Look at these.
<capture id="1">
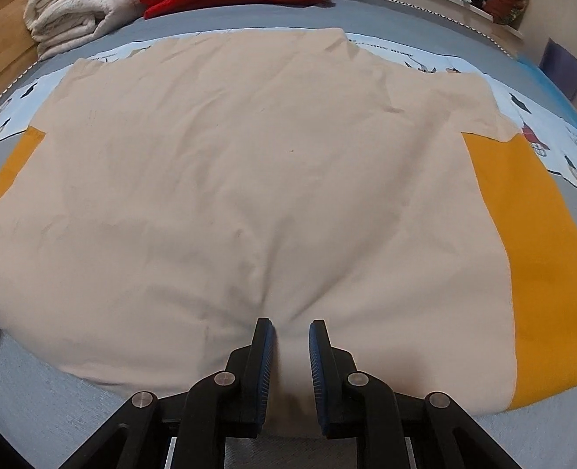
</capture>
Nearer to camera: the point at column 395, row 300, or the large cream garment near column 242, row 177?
point at column 395, row 300
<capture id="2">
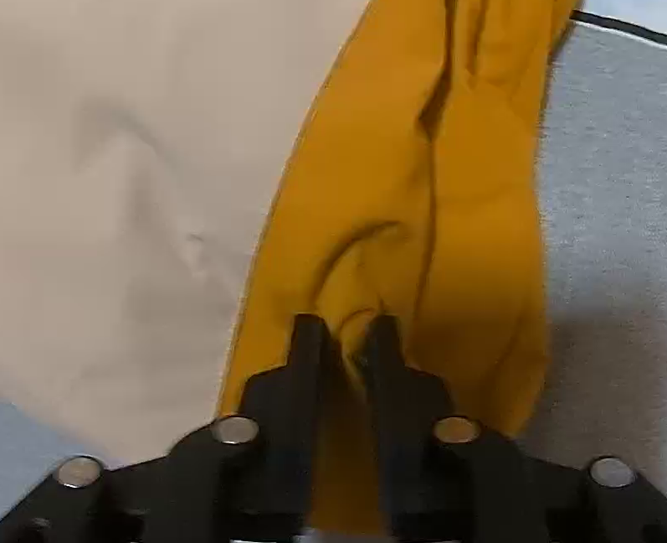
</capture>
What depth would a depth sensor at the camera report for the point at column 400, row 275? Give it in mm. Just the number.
118
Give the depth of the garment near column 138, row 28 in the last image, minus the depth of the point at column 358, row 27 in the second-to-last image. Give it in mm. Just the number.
-307
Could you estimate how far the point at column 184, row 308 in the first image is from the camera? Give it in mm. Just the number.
135
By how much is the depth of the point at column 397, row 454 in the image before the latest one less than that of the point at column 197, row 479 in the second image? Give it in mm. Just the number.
26
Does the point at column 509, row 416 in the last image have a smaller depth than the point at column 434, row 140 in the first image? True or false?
true
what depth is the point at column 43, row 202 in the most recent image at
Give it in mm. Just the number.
143
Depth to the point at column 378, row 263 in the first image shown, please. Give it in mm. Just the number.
143
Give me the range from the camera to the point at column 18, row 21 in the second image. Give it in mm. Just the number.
145
